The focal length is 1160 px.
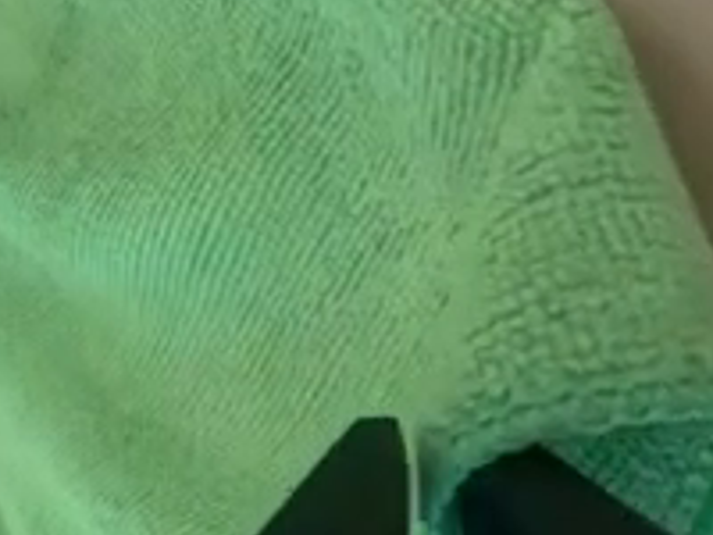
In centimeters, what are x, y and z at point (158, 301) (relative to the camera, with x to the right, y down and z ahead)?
(-3.3, 0.6, 19.2)

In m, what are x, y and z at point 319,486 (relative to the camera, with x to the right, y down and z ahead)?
(-0.003, 0.016, 0.086)

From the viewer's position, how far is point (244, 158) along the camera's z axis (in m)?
0.172

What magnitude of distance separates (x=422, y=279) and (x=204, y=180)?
4.7cm

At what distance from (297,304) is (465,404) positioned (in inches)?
2.62

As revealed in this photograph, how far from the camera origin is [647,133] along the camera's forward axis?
11.7 centimetres

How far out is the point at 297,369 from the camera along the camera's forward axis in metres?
0.167

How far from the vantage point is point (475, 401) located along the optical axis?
4.03 inches

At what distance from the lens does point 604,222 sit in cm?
10.9

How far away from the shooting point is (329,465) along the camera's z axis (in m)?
0.092

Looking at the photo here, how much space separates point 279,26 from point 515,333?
7.7 cm

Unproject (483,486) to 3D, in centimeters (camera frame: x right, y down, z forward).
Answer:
(1.1, 1.8, 9.8)

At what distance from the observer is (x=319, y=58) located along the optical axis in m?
0.159

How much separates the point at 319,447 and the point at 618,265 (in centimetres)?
7.1

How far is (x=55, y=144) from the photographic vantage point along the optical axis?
0.688 feet

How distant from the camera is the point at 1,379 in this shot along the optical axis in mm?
233
